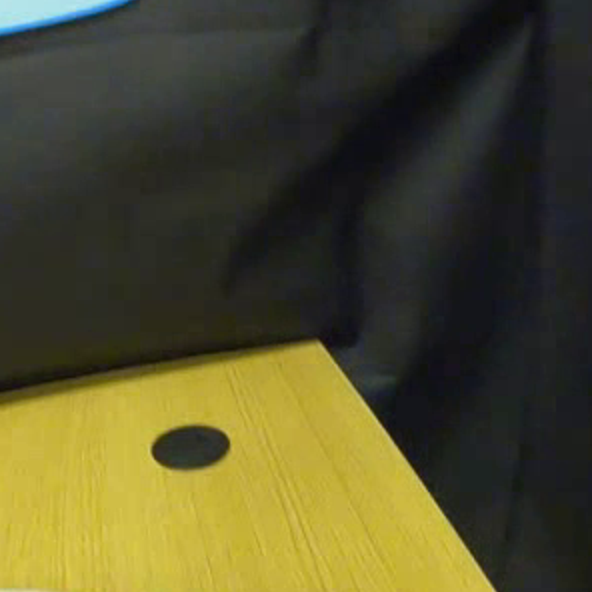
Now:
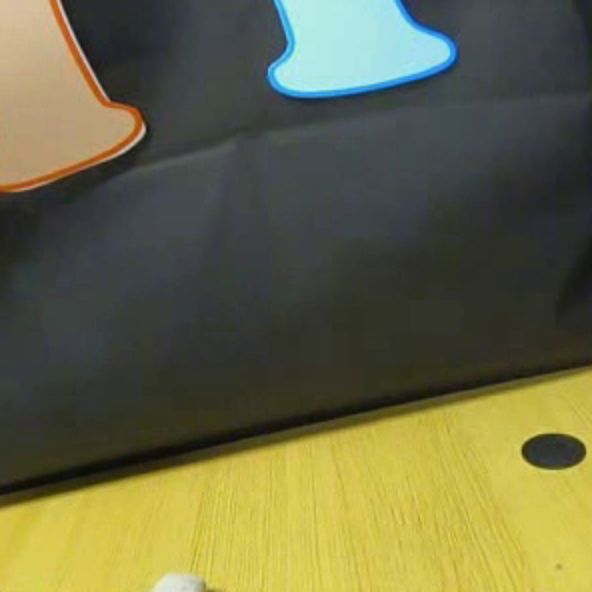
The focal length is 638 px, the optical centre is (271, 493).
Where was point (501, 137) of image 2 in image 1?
[177, 74]
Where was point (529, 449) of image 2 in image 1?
[162, 443]
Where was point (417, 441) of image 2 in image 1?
[38, 431]
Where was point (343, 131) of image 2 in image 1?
out of view
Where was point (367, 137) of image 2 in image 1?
[12, 76]
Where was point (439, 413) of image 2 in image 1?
[75, 398]
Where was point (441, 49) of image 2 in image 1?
out of view
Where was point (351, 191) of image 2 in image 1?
out of view
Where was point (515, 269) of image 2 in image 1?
[174, 229]
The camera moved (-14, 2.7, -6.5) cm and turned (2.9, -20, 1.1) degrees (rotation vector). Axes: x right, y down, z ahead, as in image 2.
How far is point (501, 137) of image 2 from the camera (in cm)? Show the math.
In image 1: (177, 74)
Lens distortion: too large to triangulate
Depth: about 44.5 cm
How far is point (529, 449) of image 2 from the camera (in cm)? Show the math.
In image 1: (162, 443)
Lens distortion: too large to triangulate
Depth: about 50.9 cm
